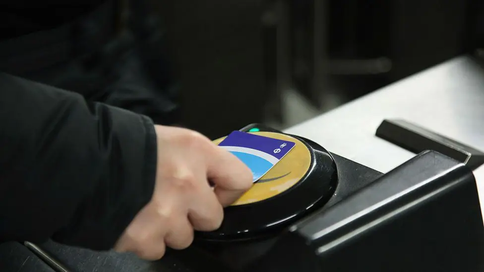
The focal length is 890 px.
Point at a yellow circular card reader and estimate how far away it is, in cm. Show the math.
Location: (279, 192)
Edges: (205, 241), (328, 152)
Size in pixels = √((328 - 205)² + (241 - 152)²) = 152 px
Actual size ≈ 12.2 cm
Depth = focal length · actual size / size in pixels = 890 · 12.2 / 152 = 71.4 cm
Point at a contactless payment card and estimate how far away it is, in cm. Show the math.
Location: (256, 150)
Edges: (218, 143), (283, 156)
Size in pixels = √((283 - 218)² + (156 - 143)²) = 66 px
Actual size ≈ 5.8 cm
Depth = focal length · actual size / size in pixels = 890 · 5.8 / 66 = 78.2 cm
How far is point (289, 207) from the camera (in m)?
0.70
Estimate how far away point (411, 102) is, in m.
1.02
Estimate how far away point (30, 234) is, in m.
0.66
